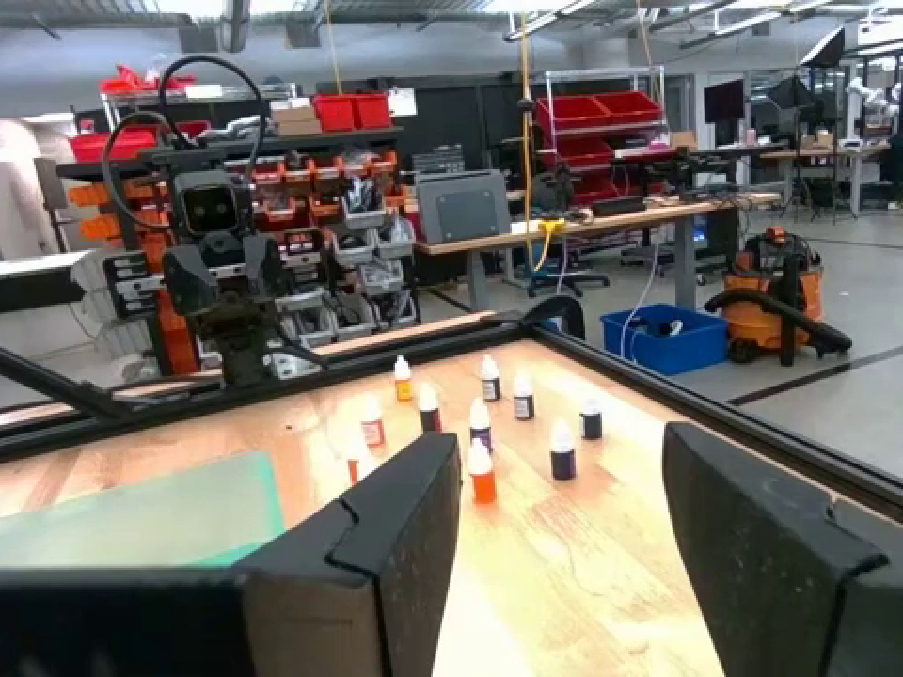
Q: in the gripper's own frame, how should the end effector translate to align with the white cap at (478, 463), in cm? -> left: 3.1 / down: 18.7
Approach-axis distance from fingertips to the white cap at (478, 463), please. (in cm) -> 29.4
